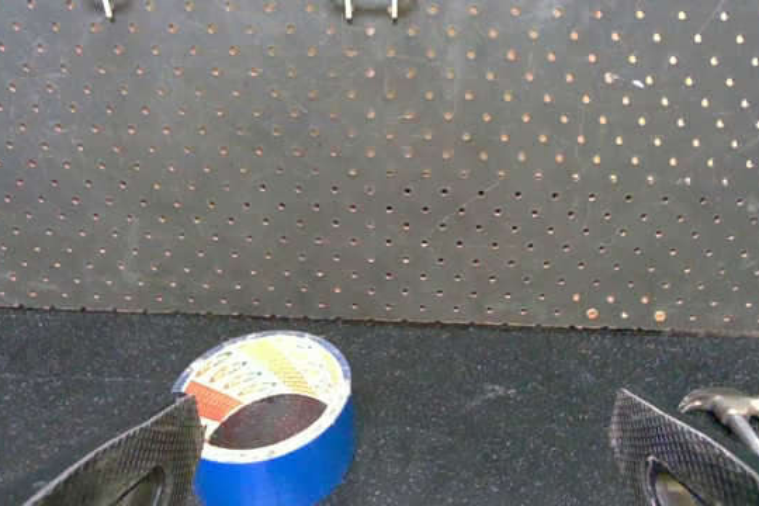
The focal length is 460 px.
[request] How far forward must the end effector still travel before its fingertips draw level with the hammer at <725, 401> in cm? Leave out the unit.
[reply] 13.0
[request] How far forward must the end effector still travel before its fingertips draw level with the pegboard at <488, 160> in cm? Leave out the unit.
[reply] 23.8
[request] How far forward must the end effector still travel before its fingertips draw level with the tape roll in cm? Leave out the unit.
[reply] 13.9
[request] Horizontally speaking, is the tape roll right of the tool tip?
[reply] no
[request] How far is the hammer at <725, 401> laterally from where the fingertips are in cm? Leave out the unit. Positive means right.
[reply] 18.8
[request] How much do the fingers need to go left or right to get in line with the pegboard in cm? Leave out the unit. Count right as positive.
[reply] 5.1
